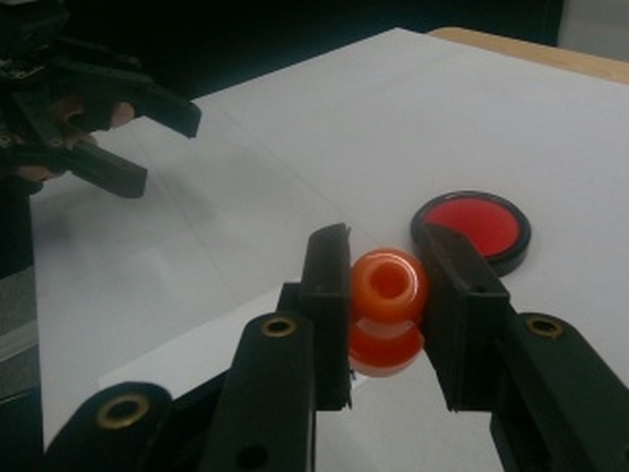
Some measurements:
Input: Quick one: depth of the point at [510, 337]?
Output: It's 6.9cm away.
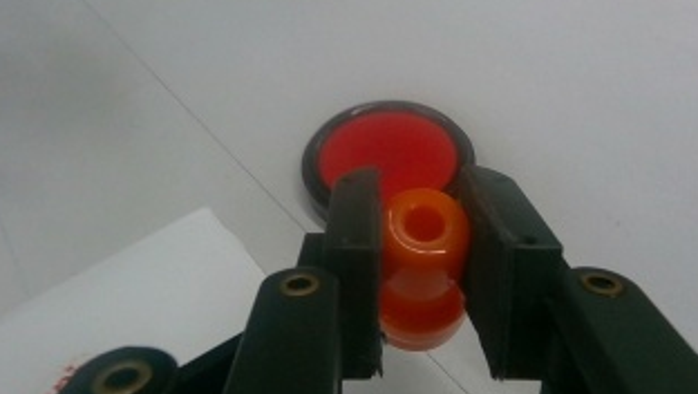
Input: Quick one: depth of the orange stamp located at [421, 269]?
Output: It's 9.1cm away.
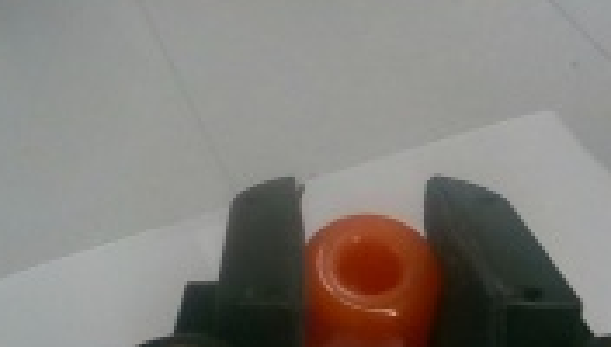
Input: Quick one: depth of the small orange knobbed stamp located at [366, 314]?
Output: It's 8.9cm away.
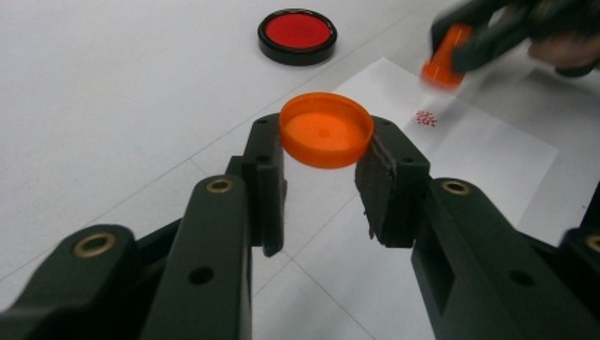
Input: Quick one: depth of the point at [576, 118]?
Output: It's 23.4cm away.
